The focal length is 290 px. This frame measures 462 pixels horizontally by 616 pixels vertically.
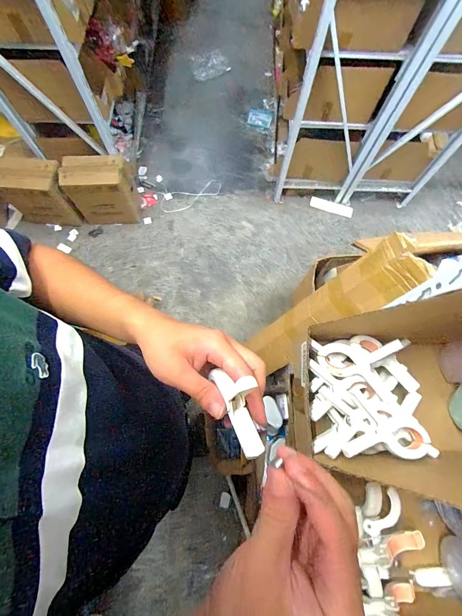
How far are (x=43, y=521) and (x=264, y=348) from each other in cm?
97.1

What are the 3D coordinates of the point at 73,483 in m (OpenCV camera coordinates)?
(-0.139, 0.156, 0.259)

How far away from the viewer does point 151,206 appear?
5.868 feet

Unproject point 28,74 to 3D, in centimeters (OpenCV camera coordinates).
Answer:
(-83.3, -96.2, 120.0)

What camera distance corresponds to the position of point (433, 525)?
0.363 metres

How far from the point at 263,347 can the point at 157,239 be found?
0.998 m

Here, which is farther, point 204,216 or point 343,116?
point 204,216

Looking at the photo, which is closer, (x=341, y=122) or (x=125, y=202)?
(x=341, y=122)

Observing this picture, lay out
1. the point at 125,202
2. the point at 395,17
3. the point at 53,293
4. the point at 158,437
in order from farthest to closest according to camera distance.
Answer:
the point at 125,202 > the point at 395,17 > the point at 158,437 > the point at 53,293

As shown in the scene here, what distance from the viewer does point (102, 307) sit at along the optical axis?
0.327m

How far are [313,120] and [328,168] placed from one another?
0.329 m

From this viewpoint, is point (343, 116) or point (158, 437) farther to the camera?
point (343, 116)

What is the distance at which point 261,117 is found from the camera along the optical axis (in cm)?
197.7

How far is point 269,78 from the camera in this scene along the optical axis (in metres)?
2.169

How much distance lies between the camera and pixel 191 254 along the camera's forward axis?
172.0cm

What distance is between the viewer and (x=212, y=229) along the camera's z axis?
5.795 feet

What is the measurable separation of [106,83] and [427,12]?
1.337 meters

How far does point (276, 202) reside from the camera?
180.7cm

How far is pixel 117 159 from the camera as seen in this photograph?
5.065ft

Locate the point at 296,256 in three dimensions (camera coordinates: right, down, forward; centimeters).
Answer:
(38.9, -30.6, 173.2)

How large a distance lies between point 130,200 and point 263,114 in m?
1.151

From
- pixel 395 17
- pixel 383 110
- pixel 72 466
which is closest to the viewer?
pixel 72 466

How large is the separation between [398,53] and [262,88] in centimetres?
139.5
